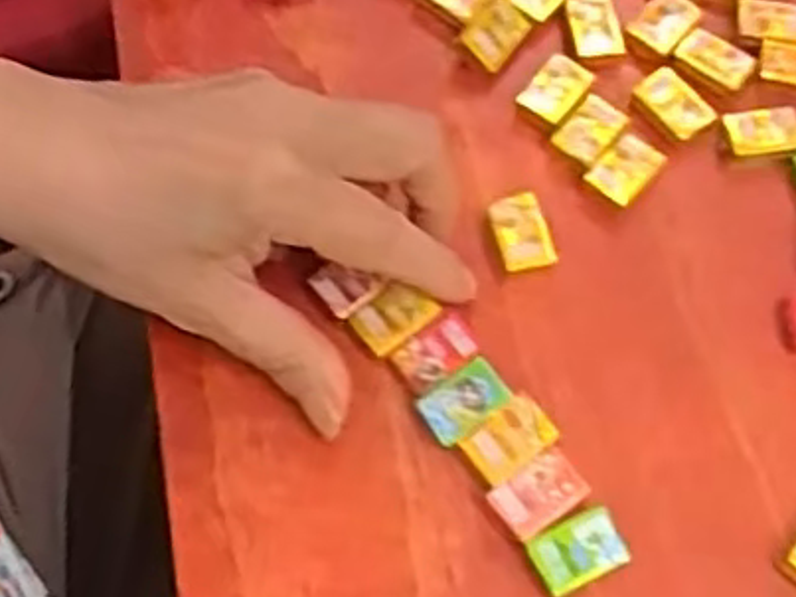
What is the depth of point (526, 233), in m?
0.355
